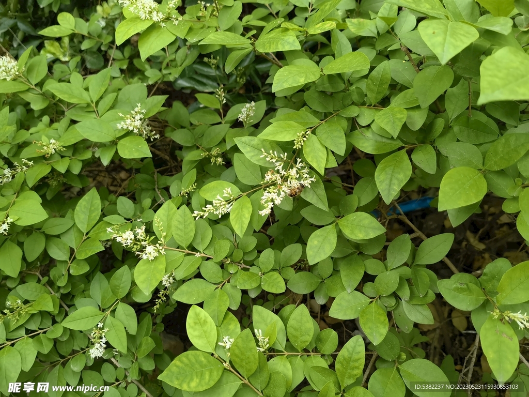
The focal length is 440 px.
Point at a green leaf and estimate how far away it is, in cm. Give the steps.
Position in the image: (500, 348)
Edge pixels: (491, 315), (507, 379)
Apparent size = sqrt((507 - 491)^2 + (379 - 315)^2) = 66 px
Real size: about 4.6 cm
Distance = focal length * real size / apparent size = 440 * 4.6 / 66 = 30.7 cm
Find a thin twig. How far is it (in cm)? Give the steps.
Position in the image: (423, 237)
Edge pixels: (393, 201), (457, 272)
Apparent size = sqrt((457 - 393)^2 + (272 - 201)^2) = 96 px
Real size: about 9.3 cm
Distance = focal length * real size / apparent size = 440 * 9.3 / 96 = 42.6 cm
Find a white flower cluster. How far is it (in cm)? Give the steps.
Position in the image: (283, 180)
Edge pixels: (260, 214), (298, 158)
Apparent size = sqrt((298 - 260)^2 + (214 - 158)^2) = 68 px
Real size: about 5.4 cm
Distance = focal length * real size / apparent size = 440 * 5.4 / 68 = 34.9 cm
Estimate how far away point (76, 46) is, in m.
0.601
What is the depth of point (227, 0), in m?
0.408
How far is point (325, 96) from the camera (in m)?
0.380
